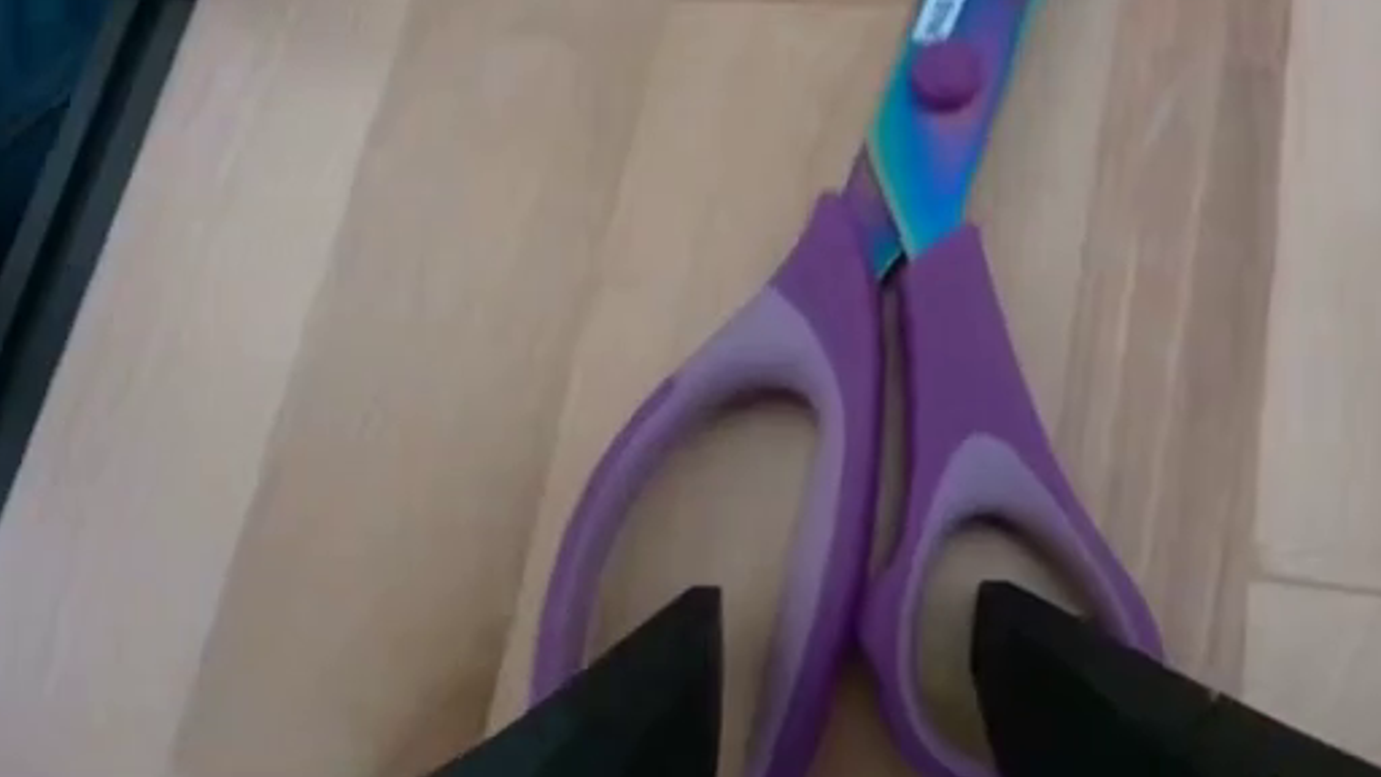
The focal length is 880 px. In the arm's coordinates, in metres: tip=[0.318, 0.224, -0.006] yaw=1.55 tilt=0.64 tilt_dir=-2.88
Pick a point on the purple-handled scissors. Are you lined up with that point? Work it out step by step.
Purple-handled scissors: at (856, 492)
Spot straight below the gripper: (846, 616)
Offset right in the picture ≈ 0.003 m
Offset up in the picture ≈ 0.014 m
Picture right, in the arm's axes = (cos(yaw), sin(yaw)) = (cos(1.55), sin(1.55)) = (0.021, 1.000)
Picture up, in the arm's axes = (-sin(yaw), cos(yaw)) = (-1.000, 0.021)
Move = offset right × picture right + offset up × picture up = 0.003 × (0.021, 1.000) + 0.014 × (-1.000, 0.021) = (-0.014, 0.003) m
Target = tip + move = (0.318, 0.224) + (-0.014, 0.003) = (0.304, 0.227) m
Distance to move = √((-0.014)² + 0.003²) = 0.014 m
Lined up (within 0.02 m)? 0.014 < 0.02, so yes
